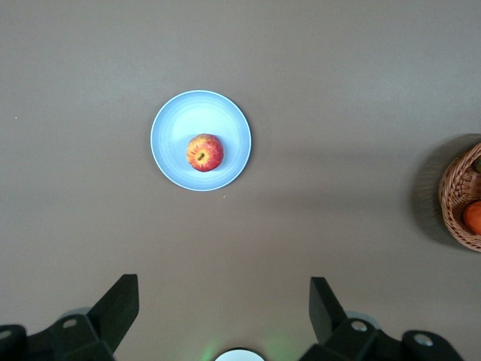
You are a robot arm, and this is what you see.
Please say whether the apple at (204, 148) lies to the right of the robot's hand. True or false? False.
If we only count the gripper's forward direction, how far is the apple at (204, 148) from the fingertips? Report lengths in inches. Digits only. 15.2
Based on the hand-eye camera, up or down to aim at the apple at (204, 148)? up
